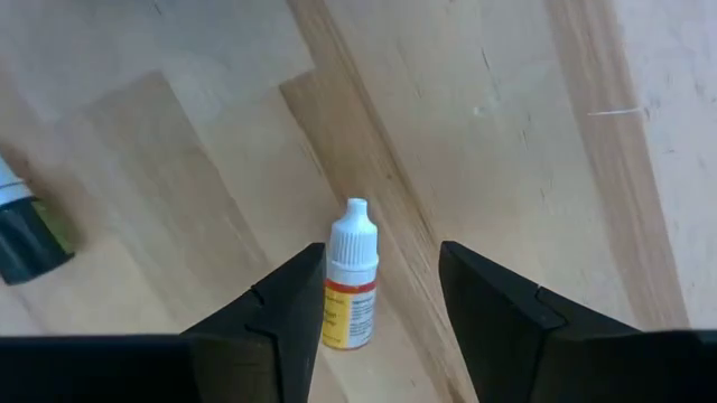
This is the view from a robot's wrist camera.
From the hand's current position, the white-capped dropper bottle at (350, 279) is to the left.
